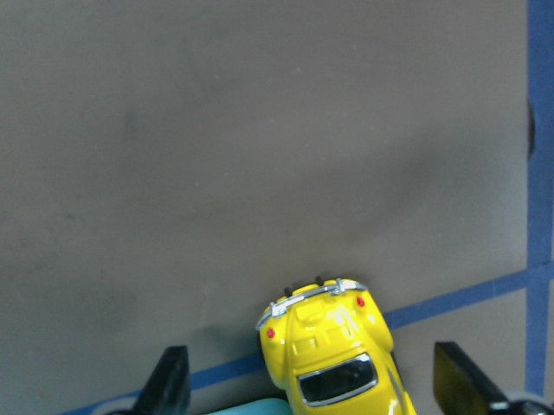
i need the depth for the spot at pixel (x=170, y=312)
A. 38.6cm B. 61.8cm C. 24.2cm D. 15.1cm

D. 15.1cm

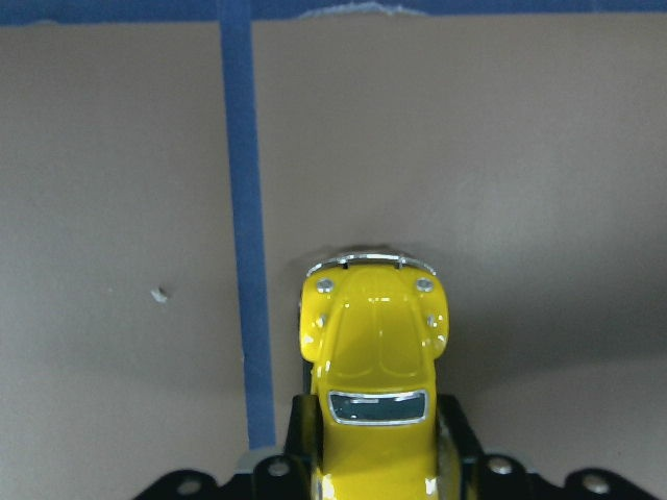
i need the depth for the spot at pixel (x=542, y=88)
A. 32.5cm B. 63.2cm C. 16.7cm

C. 16.7cm

